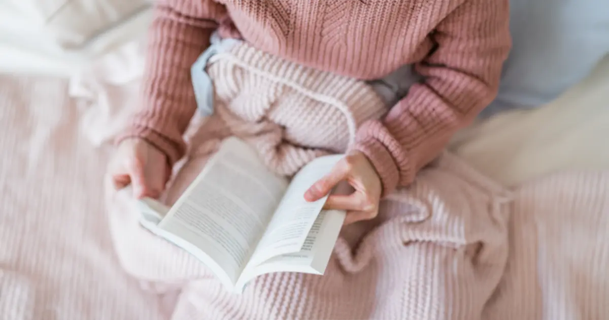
Q: What depth would a depth sensor at the camera report for the open book, in inches?
A: Maybe 34.7 inches.
